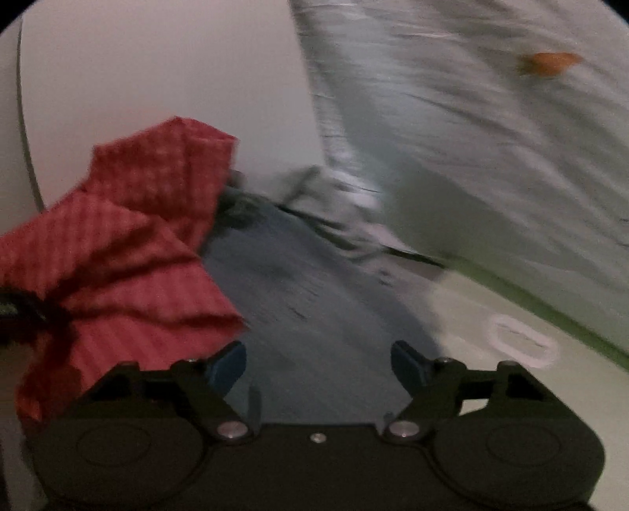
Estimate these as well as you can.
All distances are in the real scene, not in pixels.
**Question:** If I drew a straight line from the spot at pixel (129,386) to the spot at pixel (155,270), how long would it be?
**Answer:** 147 mm

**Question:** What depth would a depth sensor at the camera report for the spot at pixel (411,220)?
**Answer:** 388 mm

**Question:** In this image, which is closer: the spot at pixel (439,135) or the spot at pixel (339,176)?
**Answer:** the spot at pixel (439,135)

